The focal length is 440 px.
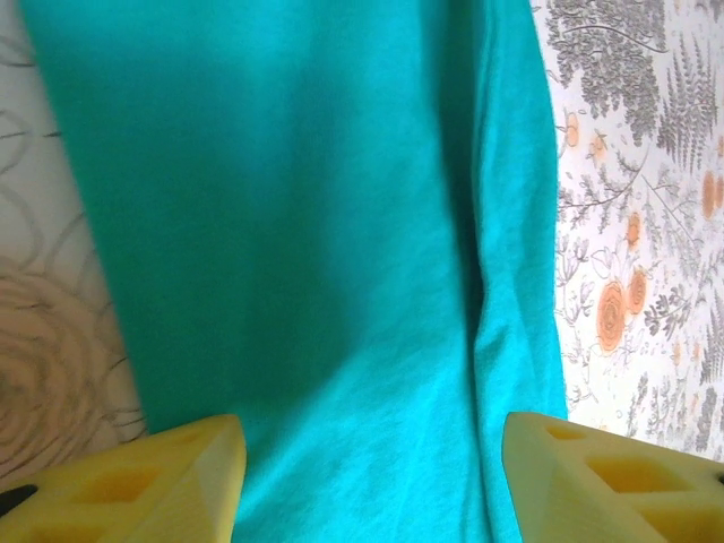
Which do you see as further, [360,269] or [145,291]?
[360,269]

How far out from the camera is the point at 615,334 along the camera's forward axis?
0.24 m

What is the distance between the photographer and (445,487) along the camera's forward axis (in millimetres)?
139

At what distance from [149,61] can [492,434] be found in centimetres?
14.3

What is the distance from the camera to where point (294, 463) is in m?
0.10

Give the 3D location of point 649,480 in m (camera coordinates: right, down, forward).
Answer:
(0.045, 0.033, 0.069)

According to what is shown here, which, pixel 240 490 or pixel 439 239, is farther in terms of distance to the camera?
pixel 439 239

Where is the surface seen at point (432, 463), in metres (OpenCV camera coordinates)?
(0.021, 0.059, 0.136)

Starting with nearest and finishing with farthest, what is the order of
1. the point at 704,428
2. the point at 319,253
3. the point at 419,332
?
1. the point at 319,253
2. the point at 419,332
3. the point at 704,428

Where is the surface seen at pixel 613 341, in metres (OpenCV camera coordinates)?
(0.137, 0.038, 0.242)

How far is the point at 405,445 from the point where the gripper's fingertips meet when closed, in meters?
0.04

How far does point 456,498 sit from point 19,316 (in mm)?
130

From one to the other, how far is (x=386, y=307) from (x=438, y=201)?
1.42 inches

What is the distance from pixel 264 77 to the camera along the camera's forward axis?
3.76 inches

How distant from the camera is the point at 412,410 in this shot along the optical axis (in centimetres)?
12.6

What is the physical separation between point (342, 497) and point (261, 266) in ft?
0.20

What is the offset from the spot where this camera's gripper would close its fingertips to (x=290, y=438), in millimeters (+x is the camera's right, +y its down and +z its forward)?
(-19, 4, 8)

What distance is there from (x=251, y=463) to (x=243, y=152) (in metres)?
0.07

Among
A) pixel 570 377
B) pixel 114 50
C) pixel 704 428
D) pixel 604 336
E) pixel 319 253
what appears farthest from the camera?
pixel 704 428

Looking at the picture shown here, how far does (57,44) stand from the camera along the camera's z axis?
0.237ft

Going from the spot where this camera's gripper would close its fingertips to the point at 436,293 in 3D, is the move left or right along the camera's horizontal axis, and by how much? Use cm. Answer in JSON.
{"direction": "right", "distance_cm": 1.9}

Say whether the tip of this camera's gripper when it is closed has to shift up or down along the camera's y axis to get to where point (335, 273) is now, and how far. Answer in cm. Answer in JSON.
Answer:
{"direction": "up", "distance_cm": 3.4}

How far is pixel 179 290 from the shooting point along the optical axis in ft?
0.29

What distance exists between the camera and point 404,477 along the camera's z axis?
0.415 feet

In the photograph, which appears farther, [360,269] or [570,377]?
[570,377]

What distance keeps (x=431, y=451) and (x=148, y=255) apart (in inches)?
3.91

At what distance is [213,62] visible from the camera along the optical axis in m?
0.09
